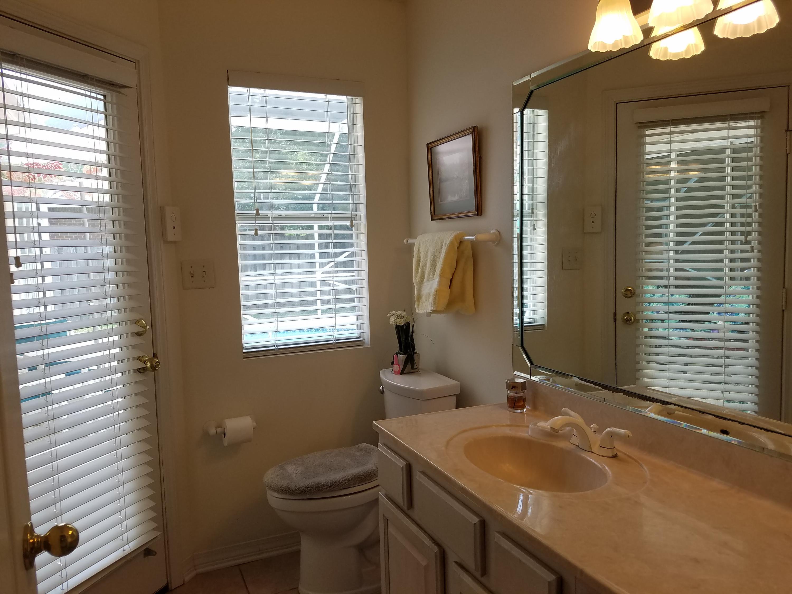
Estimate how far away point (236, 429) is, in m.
2.403
